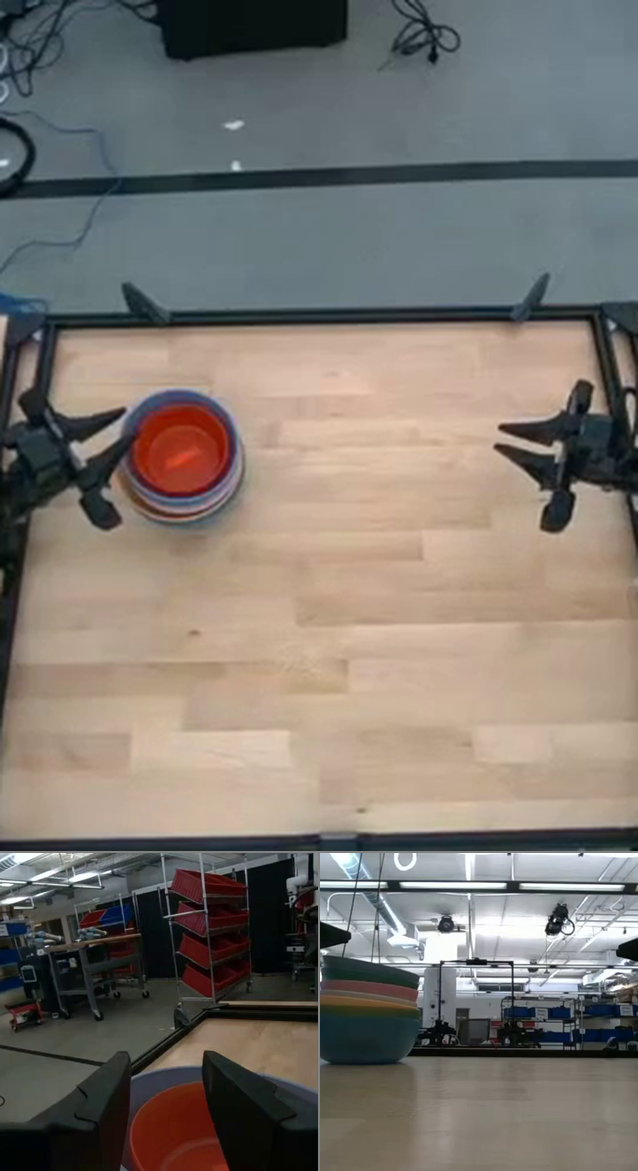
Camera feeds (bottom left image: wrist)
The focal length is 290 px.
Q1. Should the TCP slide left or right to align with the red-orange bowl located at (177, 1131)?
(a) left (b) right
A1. (b) right

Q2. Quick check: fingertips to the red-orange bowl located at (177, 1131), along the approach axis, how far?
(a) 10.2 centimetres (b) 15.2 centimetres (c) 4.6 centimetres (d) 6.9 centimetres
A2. (d) 6.9 centimetres

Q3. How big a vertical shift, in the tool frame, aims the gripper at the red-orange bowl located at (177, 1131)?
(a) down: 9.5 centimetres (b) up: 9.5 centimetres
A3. (a) down: 9.5 centimetres

